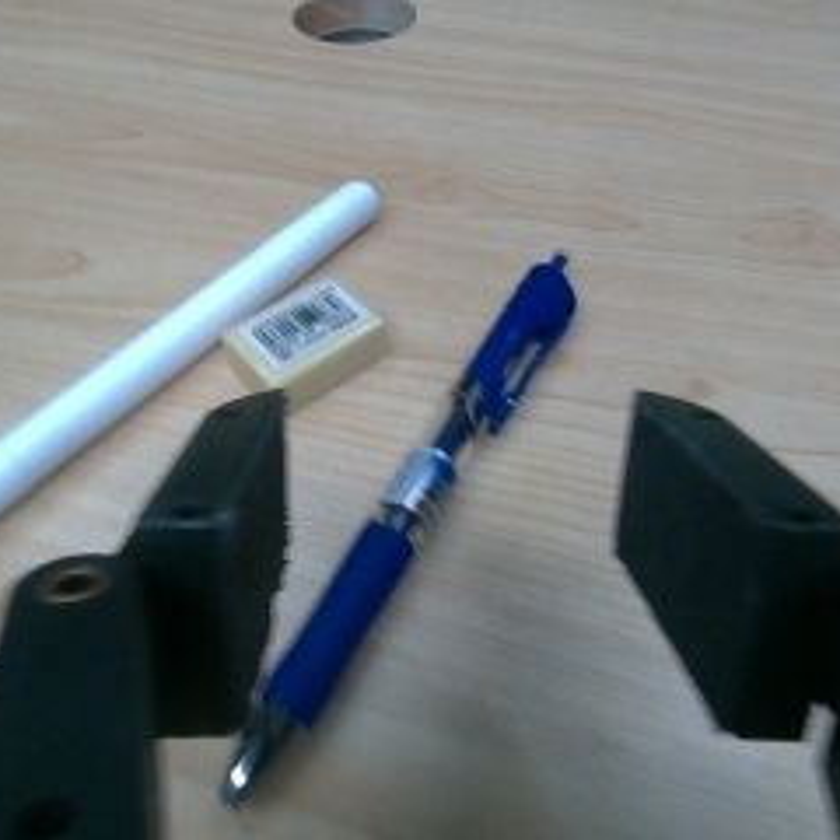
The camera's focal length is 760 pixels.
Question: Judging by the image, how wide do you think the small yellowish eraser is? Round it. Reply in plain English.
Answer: Width-wise, the small yellowish eraser comes in at 1 inch.

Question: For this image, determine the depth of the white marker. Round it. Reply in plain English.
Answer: From the lens, the white marker is about 7 inches away.

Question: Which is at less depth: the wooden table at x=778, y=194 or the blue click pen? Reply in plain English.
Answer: Weighing the wooden table against the blue click pen for camera distance, the nearer is the blue click pen.

